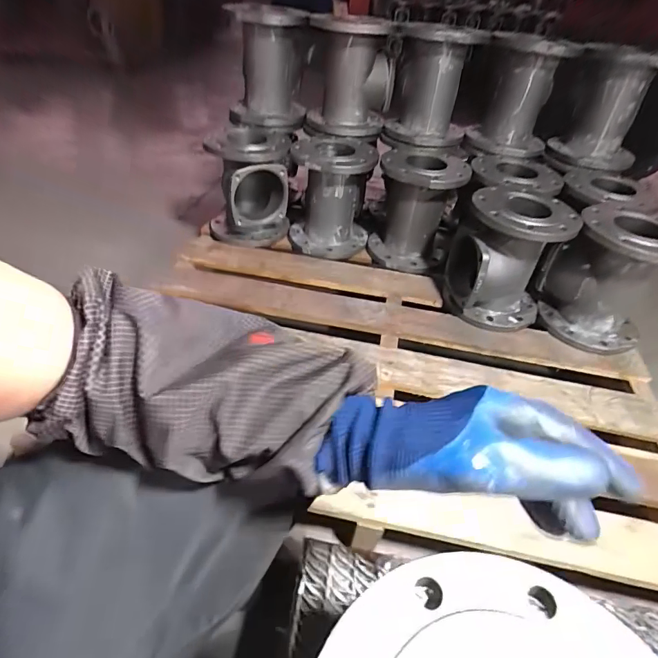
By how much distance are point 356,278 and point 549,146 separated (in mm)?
596

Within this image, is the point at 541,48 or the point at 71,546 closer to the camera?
the point at 71,546

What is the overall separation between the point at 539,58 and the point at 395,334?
67.4cm

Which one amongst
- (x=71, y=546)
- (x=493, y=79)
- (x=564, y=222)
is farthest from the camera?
(x=493, y=79)

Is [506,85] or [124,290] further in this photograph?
[506,85]

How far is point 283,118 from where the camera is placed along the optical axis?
112.6cm

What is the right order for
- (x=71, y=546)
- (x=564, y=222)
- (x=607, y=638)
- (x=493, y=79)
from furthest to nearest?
(x=493, y=79) > (x=564, y=222) > (x=71, y=546) > (x=607, y=638)

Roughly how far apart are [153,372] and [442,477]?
0.179 m

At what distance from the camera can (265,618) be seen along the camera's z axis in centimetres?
62.3

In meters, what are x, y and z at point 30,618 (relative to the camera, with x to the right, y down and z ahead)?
(-0.193, 0.187, 0.278)

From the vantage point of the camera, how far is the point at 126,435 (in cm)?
27.3

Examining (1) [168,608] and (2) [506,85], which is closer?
(1) [168,608]

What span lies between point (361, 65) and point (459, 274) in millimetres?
558

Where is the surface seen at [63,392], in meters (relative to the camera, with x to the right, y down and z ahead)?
(-0.157, 0.038, 0.255)

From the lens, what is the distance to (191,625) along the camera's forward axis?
34.7cm

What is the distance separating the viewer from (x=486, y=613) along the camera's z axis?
0.821ft

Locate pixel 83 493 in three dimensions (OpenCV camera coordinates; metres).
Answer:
(-0.173, 0.116, 0.303)

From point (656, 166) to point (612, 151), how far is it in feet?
4.044

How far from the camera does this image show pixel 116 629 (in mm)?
298

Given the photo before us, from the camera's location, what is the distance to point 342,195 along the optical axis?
3.518ft

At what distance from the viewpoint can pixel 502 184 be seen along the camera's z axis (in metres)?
0.915

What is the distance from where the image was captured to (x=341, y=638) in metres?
0.238

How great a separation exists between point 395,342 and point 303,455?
0.706 metres
